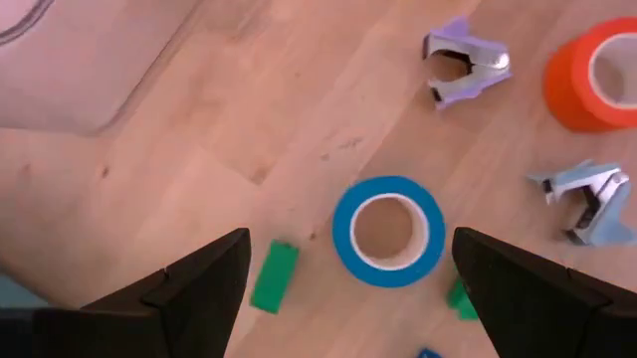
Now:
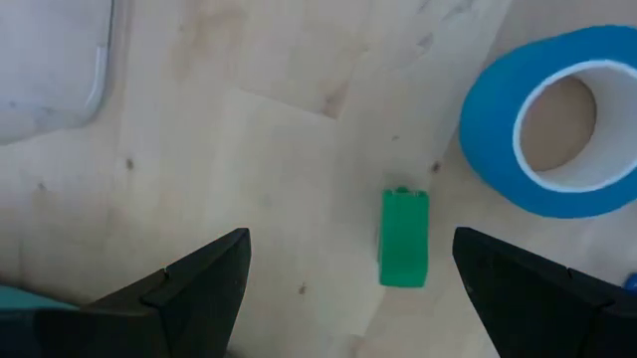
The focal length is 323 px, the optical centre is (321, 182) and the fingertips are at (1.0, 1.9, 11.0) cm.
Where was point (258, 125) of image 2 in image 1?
[207, 175]
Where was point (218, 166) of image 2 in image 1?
[169, 193]
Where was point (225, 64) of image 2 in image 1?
[201, 130]
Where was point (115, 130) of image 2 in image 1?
[108, 147]
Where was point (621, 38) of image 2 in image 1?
[409, 186]
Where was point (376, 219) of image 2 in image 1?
[264, 263]
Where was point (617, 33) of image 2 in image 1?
[407, 183]
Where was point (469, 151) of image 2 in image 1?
[334, 231]
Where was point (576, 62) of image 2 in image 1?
[390, 191]
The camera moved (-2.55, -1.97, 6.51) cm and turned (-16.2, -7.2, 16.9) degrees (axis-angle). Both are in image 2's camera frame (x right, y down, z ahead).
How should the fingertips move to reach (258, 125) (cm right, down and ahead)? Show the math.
Match in image 1: (207, 175)
Lens distortion: small
With the camera's turn undone = (207, 175) rotated by (16.2, 7.2, -16.9) degrees = (237, 112)
Shift in x = 237 − 258 = -21 px
Pixels from centre = 237 − 321 = -84 px
Depth = (focal length × move right − pixels from centre × move ahead) / shift = (323 × (-2.55) − (-84) × 6.51) / (-21) = (-823.65 − (-546.84)) / (-21) = -276.81 / (-21) = 13.2 cm
Right of the camera = (x − centre x) × depth / focal length = (258 − 321) × 13.2 / 323 = -2.6 cm
Down from the camera = (y − centre y) × depth / focal length = (125 − 182) × 13.2 / 323 = -2.3 cm
Offset = (right, down, depth) − fingertips = (-2.6, -2.3, 13.2) − (1.0, 1.9, 11.0) = (-3.6, -4.2, 2.2) cm
Between the fingers? no
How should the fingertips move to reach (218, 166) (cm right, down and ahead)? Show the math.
Match in image 1: (169, 193)
Lens distortion: small
With the camera's turn undone = (169, 193) rotated by (16.2, 7.2, -16.9) degrees = (210, 140)
Shift in y = 140 − 166 = -26 px
Pixels from centre = 140 − 182 = -42 px
Depth = (focal length × move down − pixels from centre × move ahead) / shift = (323 × (-1.97) − (-42) × 6.51) / (-26) = (-636.31 − (-273.42)) / (-26) = -362.89 / (-26) = 14.0 cm
Right of the camera = (x − centre x) × depth / focal length = (218 − 321) × 14.0 / 323 = -4.5 cm
Down from the camera = (y − centre y) × depth / focal length = (166 − 182) × 14.0 / 323 = -0.7 cm
Offset = (right, down, depth) − fingertips = (-4.5, -0.7, 14.0) − (1.0, 1.9, 11.0) = (-5.5, -2.6, 3.0) cm
Between the fingers? no
